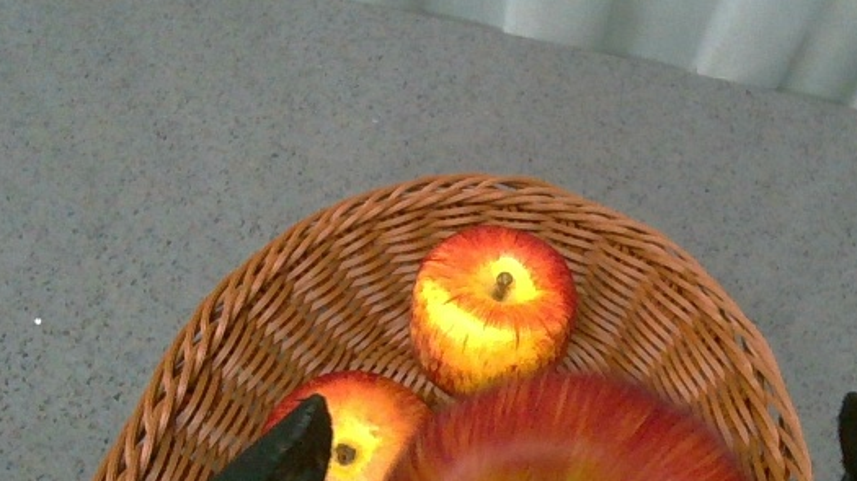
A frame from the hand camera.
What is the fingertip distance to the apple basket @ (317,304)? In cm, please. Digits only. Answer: 20.4
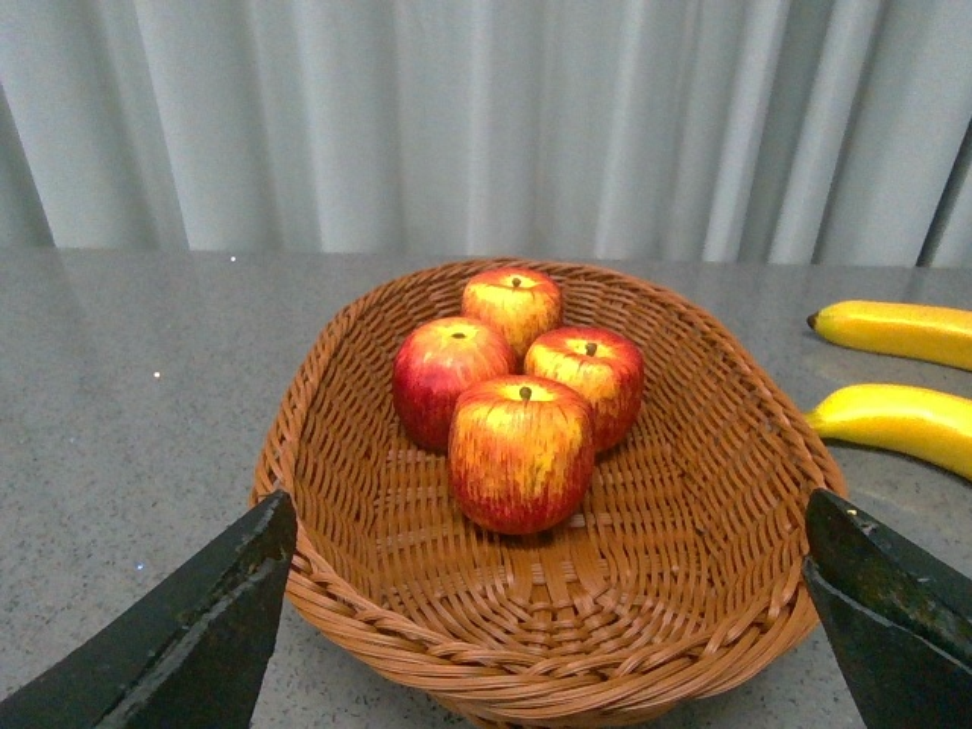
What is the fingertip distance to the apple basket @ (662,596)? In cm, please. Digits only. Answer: 17.9
